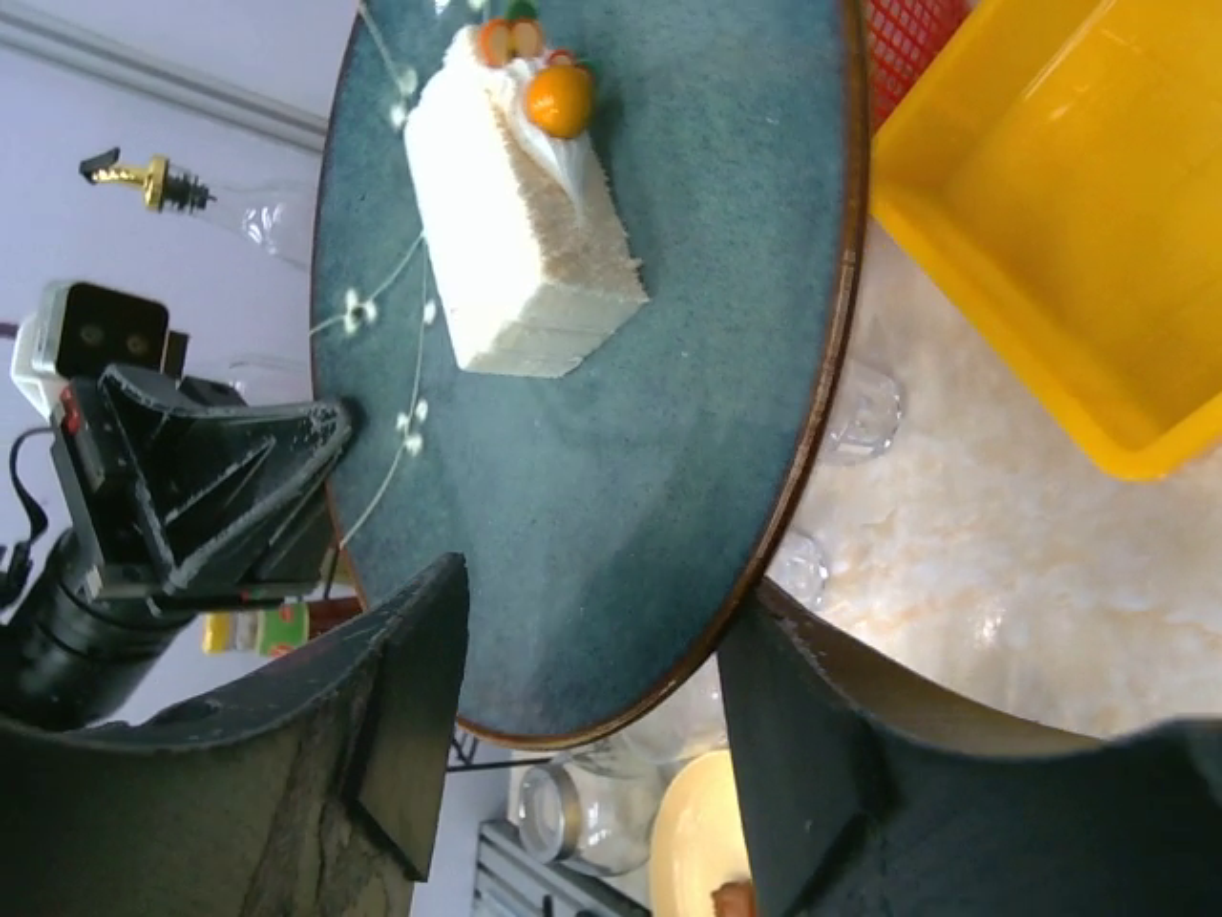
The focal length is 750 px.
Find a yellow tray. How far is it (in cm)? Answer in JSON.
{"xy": [1051, 161], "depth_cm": 40.7}
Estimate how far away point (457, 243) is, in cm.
14.9
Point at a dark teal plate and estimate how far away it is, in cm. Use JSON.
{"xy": [613, 497], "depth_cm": 14.3}
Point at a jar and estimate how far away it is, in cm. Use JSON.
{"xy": [583, 816], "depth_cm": 55.8}
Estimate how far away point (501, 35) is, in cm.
14.5
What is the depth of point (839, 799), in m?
0.073
